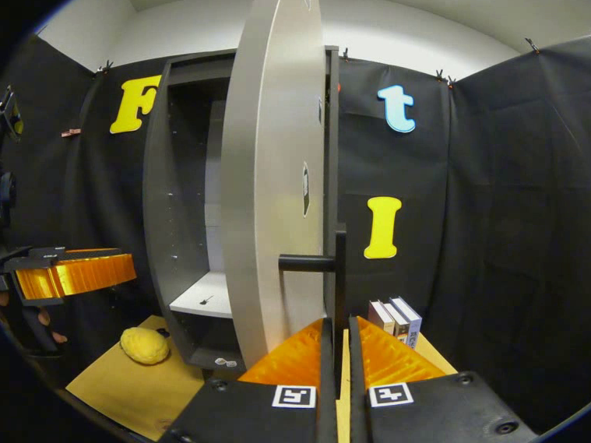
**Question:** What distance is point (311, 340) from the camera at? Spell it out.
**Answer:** One hundred twelve millimetres

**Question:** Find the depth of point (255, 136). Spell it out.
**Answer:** Ninety-six millimetres

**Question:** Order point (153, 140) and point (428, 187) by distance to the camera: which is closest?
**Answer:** Point (153, 140)

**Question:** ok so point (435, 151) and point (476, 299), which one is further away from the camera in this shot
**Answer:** Point (435, 151)

